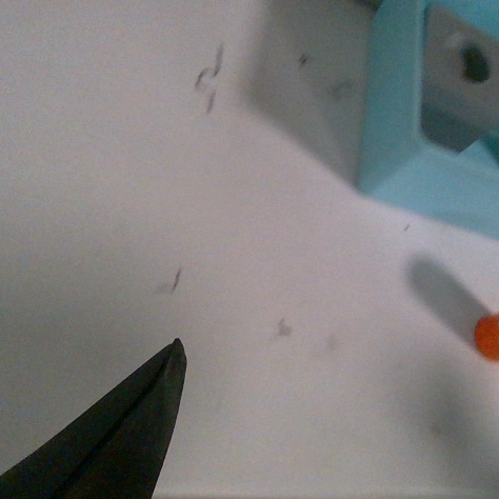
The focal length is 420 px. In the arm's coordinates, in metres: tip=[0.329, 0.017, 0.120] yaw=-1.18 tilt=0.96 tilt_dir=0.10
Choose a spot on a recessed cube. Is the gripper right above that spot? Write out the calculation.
Recessed cube: at (463, 58)
Going straight down, the gripper lands at: (193, 396)
Offset right in the picture ≈ 0.192 m
Offset up in the picture ≈ 0.300 m
Picture right, in the arm's axes = (cos(yaw), sin(yaw)) = (cos(-1.18), sin(-1.18)) = (0.381, -0.925)
Picture up, in the arm's axes = (-sin(yaw), cos(yaw)) = (0.925, 0.381)
Move = offset right × picture right + offset up × picture up = 0.192 × (0.381, -0.925) + 0.300 × (0.925, 0.381) = (0.351, -0.063) m
Goal = tip + move = (0.329, 0.017) + (0.351, -0.063) = (0.680, -0.046) m
Distance to move = √(0.351² + (-0.063)²) = 0.357 m
Lined up (within 0.02 m)? 0.357 ≥ 0.02, so no
